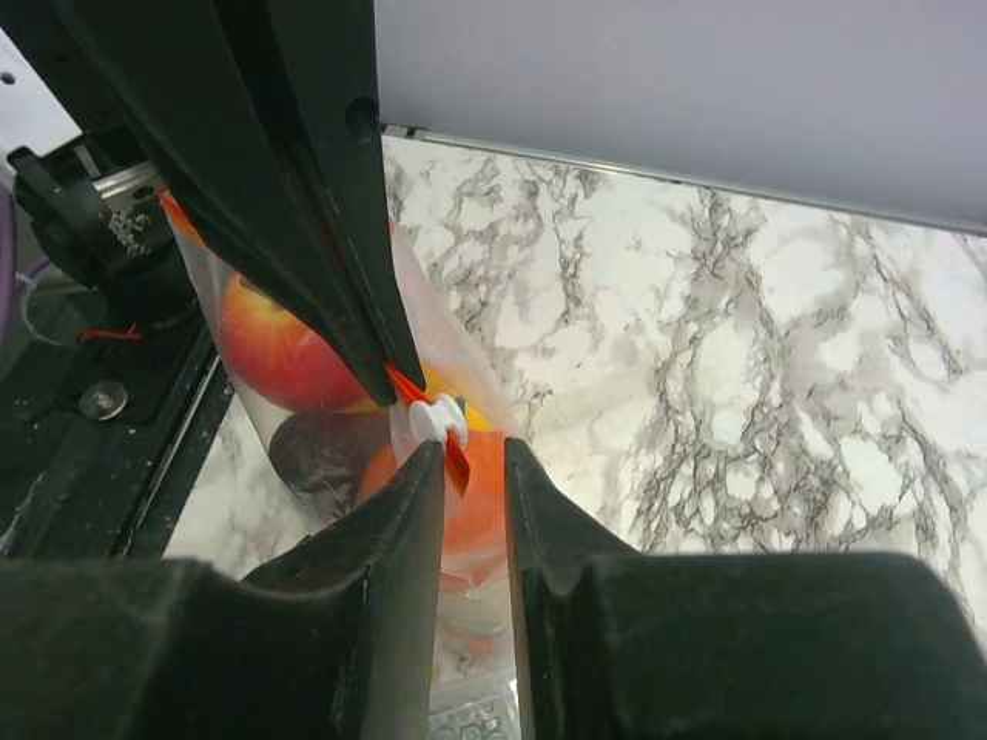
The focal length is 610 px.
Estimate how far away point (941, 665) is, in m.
0.030
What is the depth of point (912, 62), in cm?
49.5
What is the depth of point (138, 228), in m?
0.355
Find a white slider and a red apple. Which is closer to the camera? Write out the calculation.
White slider: pixel (429, 420), depth ~ 15.2 cm
Red apple: pixel (272, 350), depth ~ 23.8 cm
Comparison: 15.2 < 23.8
Answer: white slider
